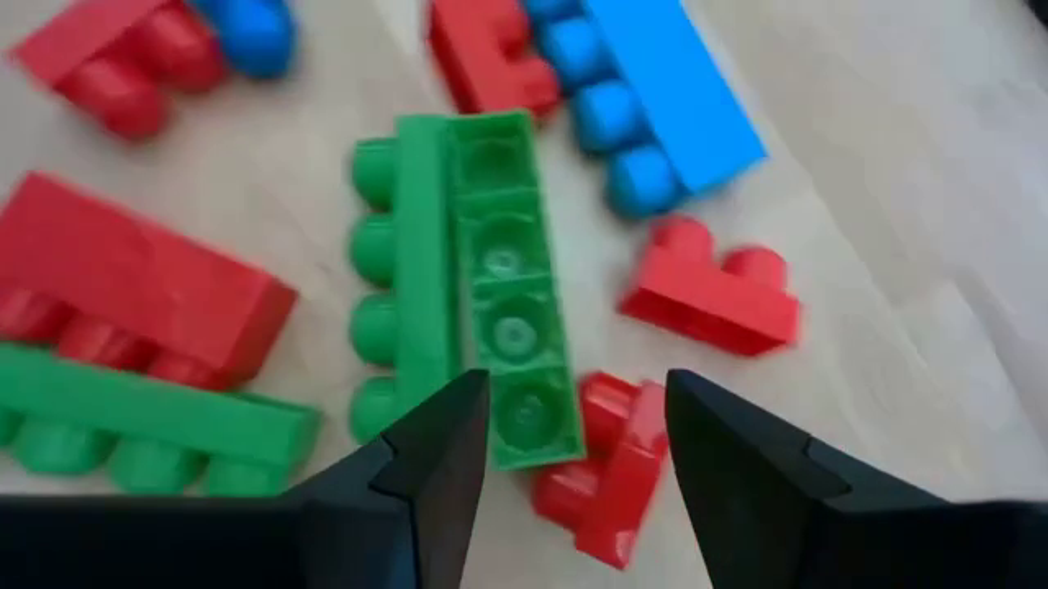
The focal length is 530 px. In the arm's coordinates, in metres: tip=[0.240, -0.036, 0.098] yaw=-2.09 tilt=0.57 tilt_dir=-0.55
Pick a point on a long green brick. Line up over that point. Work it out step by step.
Long green brick: at (493, 287)
Spot straight below the gripper: (553, 395)
Offset right in the image ≈ -0.021 m
Offset up in the image ≈ 0.037 m
Image right, in the arm's axes = (cos(yaw), sin(yaw)) = (cos(-2.09), sin(-2.09)) = (-0.496, -0.868)
Image up, in the arm's axes = (-sin(yaw), cos(yaw)) = (0.868, -0.496)
Move = offset right × image right + offset up × image up = -0.021 × (-0.496, -0.868) + 0.037 × (0.868, -0.496) = (0.043, 0.000) m
Target = tip + move = (0.240, -0.036) + (0.043, 0.000) = (0.283, -0.036) m
Distance to move = √(0.043² + 0.000²) = 0.043 m
Already lined up (within 0.02 m)? 0.043 ≥ 0.02, so no
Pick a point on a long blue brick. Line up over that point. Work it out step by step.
Long blue brick: at (655, 98)
Spot straight below the gripper: (553, 395)
Offset right in the image ≈ 0.042 m
Offset up in the image ≈ 0.117 m
Image right, in the arm's axes = (cos(yaw), sin(yaw)) = (cos(-2.09), sin(-2.09)) = (-0.496, -0.868)
Image up, in the arm's axes = (-sin(yaw), cos(yaw)) = (0.868, -0.496)
Move = offset right × image right + offset up × image up = 0.042 × (-0.496, -0.868) + 0.117 × (0.868, -0.496) = (0.081, -0.094) m
Target = tip + move = (0.240, -0.036) + (0.081, -0.094) = (0.321, -0.130) m
Distance to move = √(0.081² + (-0.094)²) = 0.124 m
Already lined up (within 0.02 m)? 0.124 ≥ 0.02, so no
